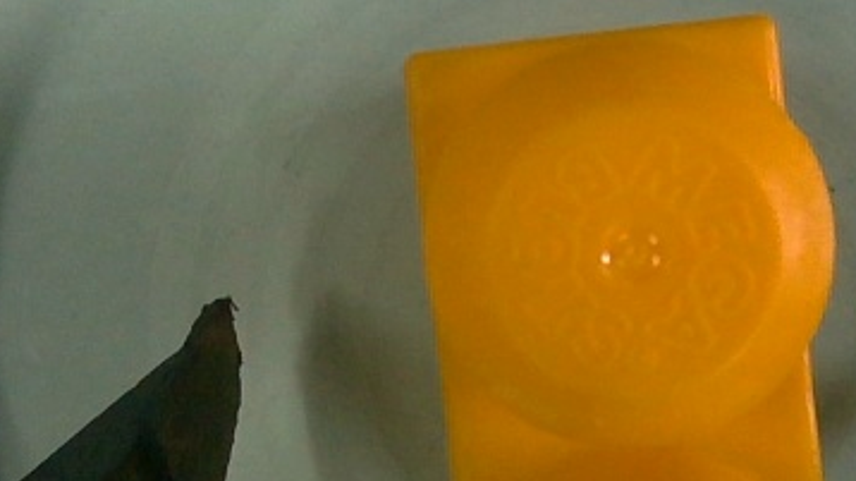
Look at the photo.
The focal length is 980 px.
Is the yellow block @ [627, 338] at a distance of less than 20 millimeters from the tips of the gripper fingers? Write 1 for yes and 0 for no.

0

